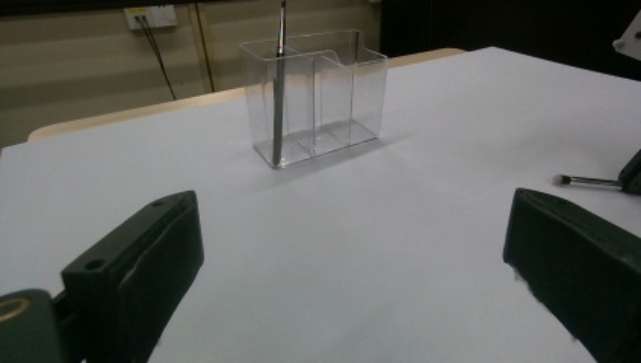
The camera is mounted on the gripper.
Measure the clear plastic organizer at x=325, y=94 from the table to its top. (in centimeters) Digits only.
10
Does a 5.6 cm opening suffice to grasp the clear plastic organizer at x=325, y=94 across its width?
No
